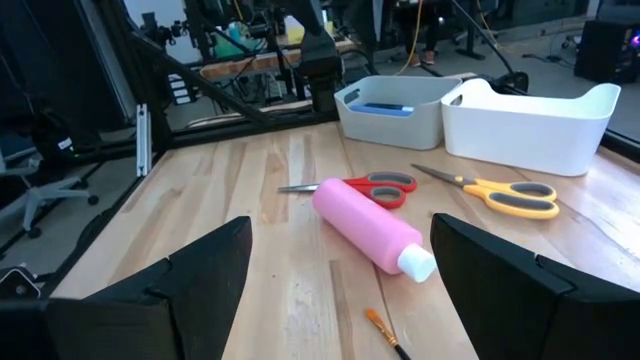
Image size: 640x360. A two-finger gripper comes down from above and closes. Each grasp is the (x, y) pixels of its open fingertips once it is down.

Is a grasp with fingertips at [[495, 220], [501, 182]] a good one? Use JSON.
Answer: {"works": true}

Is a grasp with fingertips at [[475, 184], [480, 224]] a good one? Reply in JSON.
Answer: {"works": false, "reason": "slips"}

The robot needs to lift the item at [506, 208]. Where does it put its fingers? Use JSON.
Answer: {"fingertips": [[497, 222], [502, 181]]}

